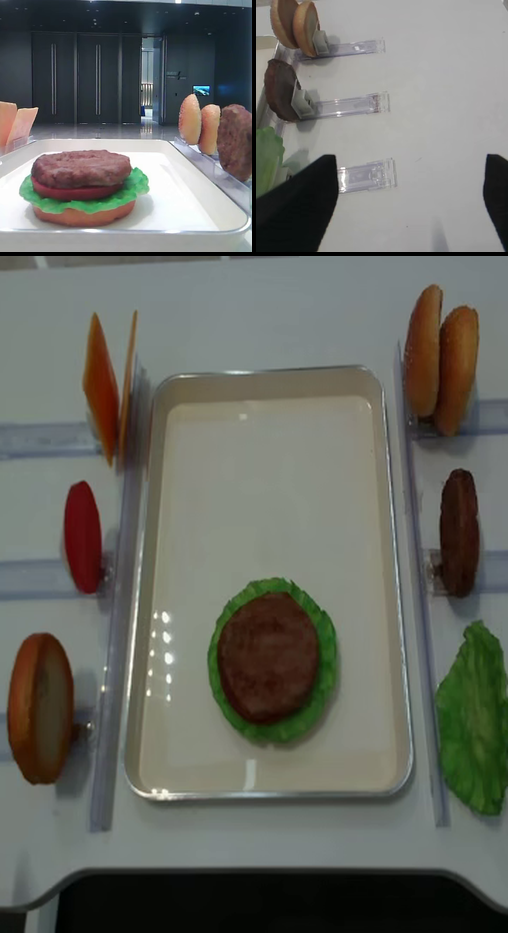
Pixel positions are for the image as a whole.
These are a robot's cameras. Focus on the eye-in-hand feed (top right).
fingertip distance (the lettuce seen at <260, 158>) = 8 inches
